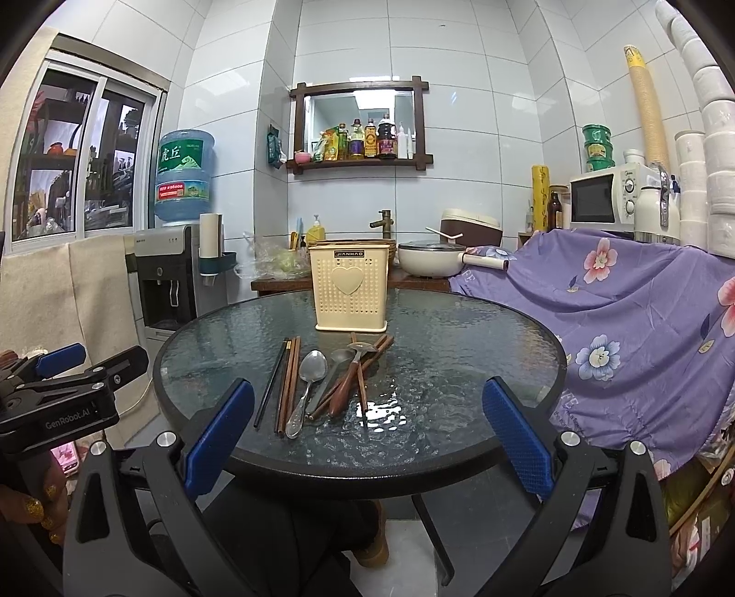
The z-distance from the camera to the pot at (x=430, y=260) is 1031 millimeters.
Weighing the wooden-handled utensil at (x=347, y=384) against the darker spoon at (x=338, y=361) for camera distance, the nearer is the wooden-handled utensil.
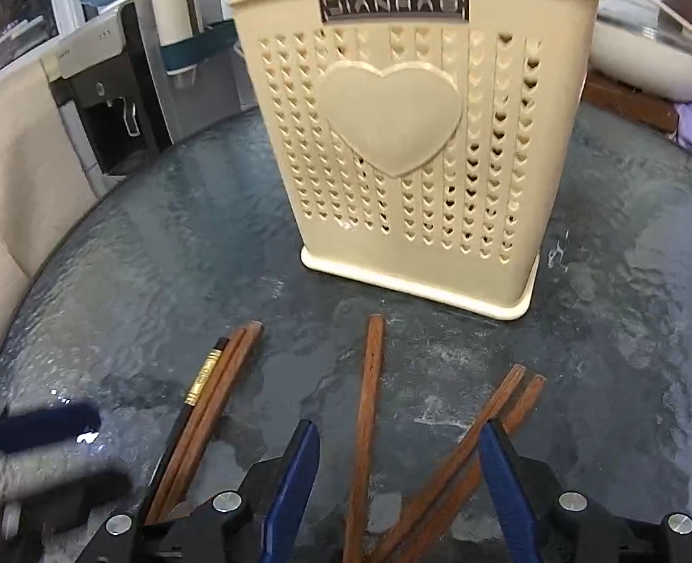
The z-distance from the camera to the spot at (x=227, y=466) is 150 millimeters.
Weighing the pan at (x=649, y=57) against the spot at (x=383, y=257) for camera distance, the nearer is the spot at (x=383, y=257).
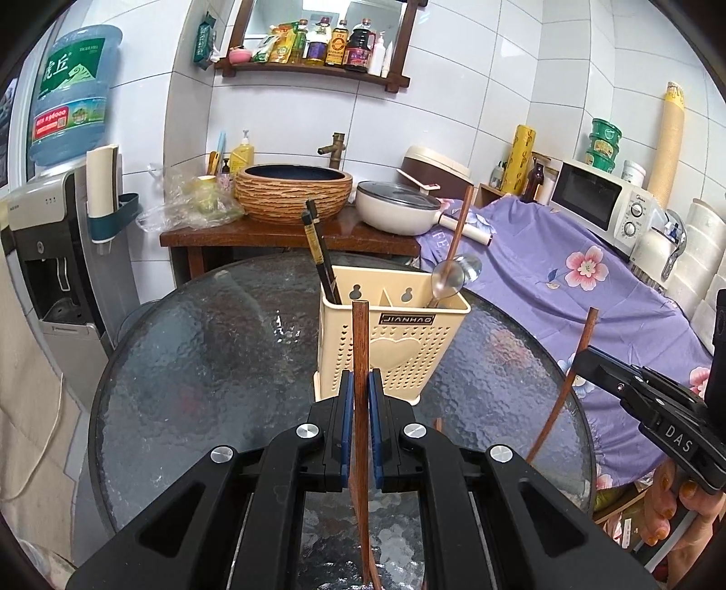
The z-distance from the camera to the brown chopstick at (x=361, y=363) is 119 millimeters.
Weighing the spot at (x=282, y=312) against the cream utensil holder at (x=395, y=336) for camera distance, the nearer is the cream utensil holder at (x=395, y=336).
